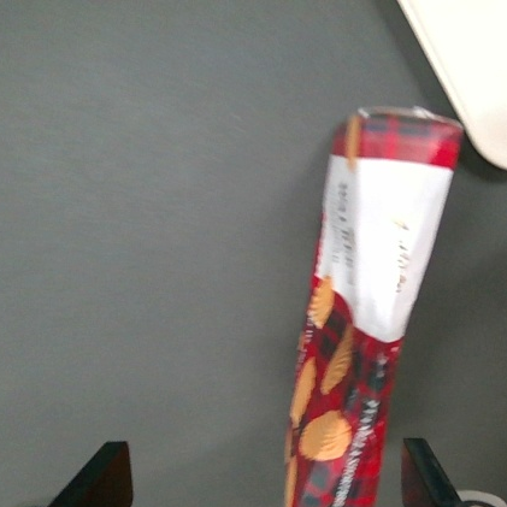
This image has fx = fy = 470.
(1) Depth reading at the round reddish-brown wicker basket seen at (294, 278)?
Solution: Not in frame
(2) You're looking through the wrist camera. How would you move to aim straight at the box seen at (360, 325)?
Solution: Right: 4.0 cm, then up: 3.2 cm
